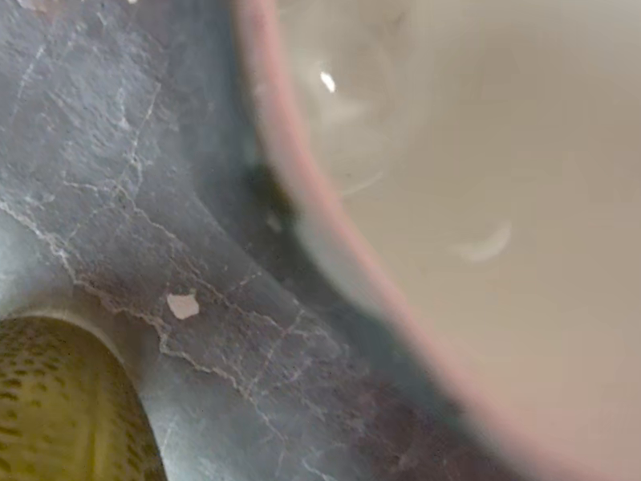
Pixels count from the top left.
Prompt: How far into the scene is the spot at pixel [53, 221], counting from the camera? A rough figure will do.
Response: approx. 127 mm

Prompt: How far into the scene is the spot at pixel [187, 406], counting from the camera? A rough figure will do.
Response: approx. 144 mm

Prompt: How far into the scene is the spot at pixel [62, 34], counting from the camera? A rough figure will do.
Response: approx. 123 mm

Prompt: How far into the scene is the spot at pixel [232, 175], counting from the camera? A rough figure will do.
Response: approx. 142 mm

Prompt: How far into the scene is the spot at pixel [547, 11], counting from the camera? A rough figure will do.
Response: approx. 166 mm

